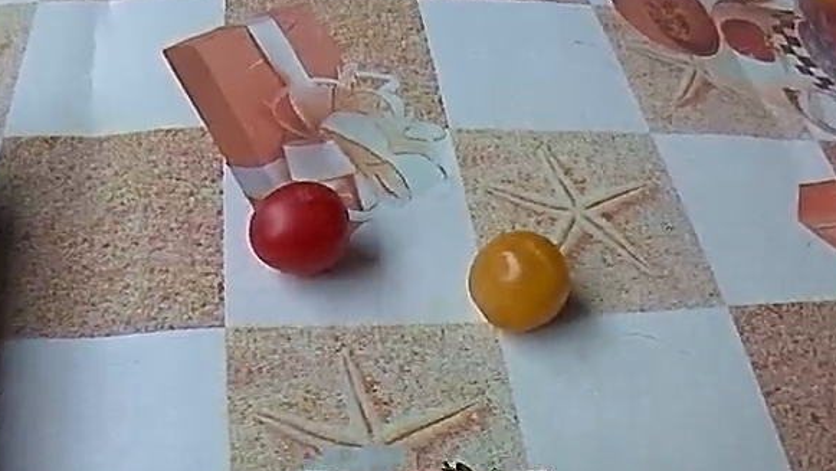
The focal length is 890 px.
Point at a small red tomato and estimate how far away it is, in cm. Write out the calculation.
Pixel: (302, 228)
Edge pixels: (249, 227), (351, 227)
Apparent span = 351 - 249 = 102 px
Actual span ≈ 2.4 cm
Depth = focal length * actual span / apparent span = 890 * 2.4 / 102 = 20.9 cm
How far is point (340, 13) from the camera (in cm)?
27.9
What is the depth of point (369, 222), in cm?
22.6
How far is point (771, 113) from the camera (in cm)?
28.6
